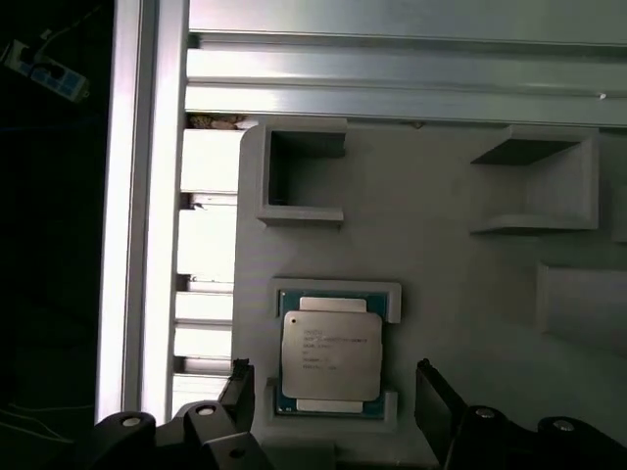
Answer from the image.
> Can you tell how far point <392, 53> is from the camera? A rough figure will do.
Around 19 cm
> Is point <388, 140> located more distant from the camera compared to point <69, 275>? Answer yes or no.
No
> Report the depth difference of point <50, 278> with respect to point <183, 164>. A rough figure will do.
Around 82 cm
